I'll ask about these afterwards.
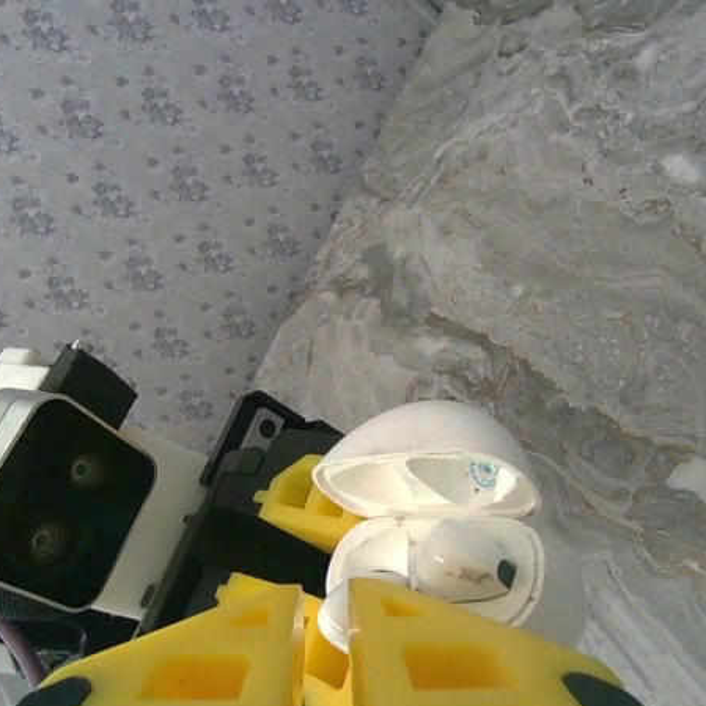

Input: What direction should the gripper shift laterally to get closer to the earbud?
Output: right
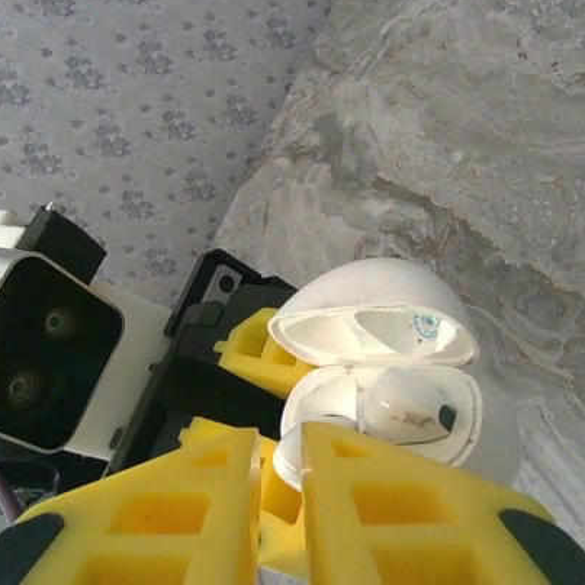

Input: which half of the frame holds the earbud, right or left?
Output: right
